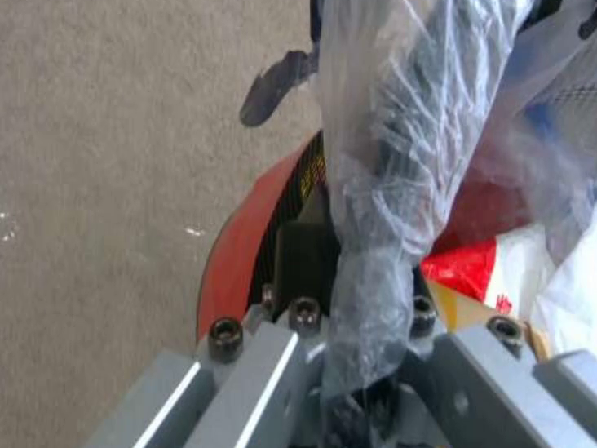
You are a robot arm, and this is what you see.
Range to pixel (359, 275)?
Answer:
86 mm
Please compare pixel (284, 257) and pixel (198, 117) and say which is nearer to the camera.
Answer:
pixel (284, 257)
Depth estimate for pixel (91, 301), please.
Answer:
391 mm
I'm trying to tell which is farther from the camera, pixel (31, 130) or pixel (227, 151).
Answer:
pixel (227, 151)
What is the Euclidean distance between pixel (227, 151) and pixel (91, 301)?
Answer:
221 mm
